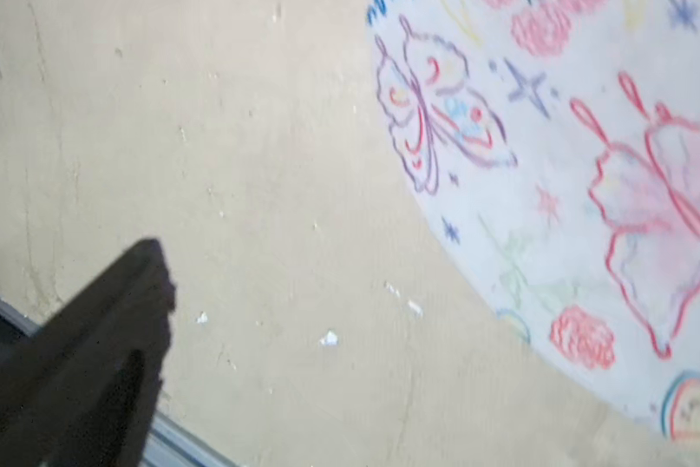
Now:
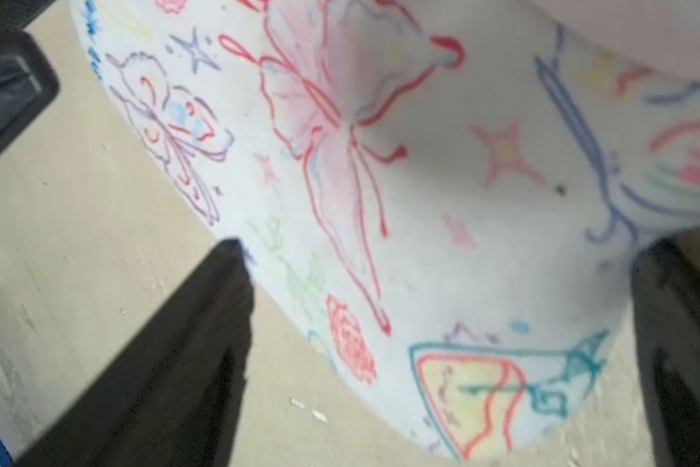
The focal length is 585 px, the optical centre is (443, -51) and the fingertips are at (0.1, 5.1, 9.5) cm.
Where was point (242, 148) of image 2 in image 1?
[522, 175]
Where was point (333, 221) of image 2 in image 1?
[634, 278]
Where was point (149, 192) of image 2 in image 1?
[342, 124]
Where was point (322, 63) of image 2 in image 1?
out of view
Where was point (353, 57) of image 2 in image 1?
out of view
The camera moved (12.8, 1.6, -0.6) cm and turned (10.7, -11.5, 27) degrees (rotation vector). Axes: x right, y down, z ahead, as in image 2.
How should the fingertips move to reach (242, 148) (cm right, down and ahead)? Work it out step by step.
In image 1: (522, 175)
Lens distortion: small
Without the rotation = (522, 175) rotated by (-10.7, 11.5, -27) degrees = (796, 226)
Parallax in x = 796 - 242 = 554 px
Pixels from centre = 796 - 443 = 353 px
Depth = (focal length * move right - pixels from centre * move ahead) / parallax = (585 * 12.8 - 353 * (-0.6)) / 554 = (7488 - (-211.8)) / 554 = 7699.8 / 554 = 13.9 cm
Right of the camera ~ -4.8 cm
Down from the camera ~ 4.4 cm
Offset = (right, down, depth) - fingertips = (-4.8, 4.4, 13.9) - (0.1, 5.1, 9.5) = (-4.9, -0.7, 4.4) cm
Between the fingers? no
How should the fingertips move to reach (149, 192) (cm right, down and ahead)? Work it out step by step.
In image 1: (342, 124)
Lens distortion: small
Without the rotation = (342, 124) rotated by (-10.7, 11.5, -27) degrees = (577, 250)
Parallax in x = 577 - 149 = 428 px
Pixels from centre = 577 - 443 = 134 px
Depth = (focal length * move right - pixels from centre * move ahead) / parallax = (585 * 12.8 - 134 * (-0.6)) / 428 = (7488 - (-80.4)) / 428 = 7568.4 / 428 = 17.7 cm
Right of the camera ~ -8.9 cm
Down from the camera ~ 6.8 cm
Offset = (right, down, depth) - fingertips = (-8.9, 6.8, 17.7) - (0.1, 5.1, 9.5) = (-9.0, 1.7, 8.2) cm
Between the fingers? no
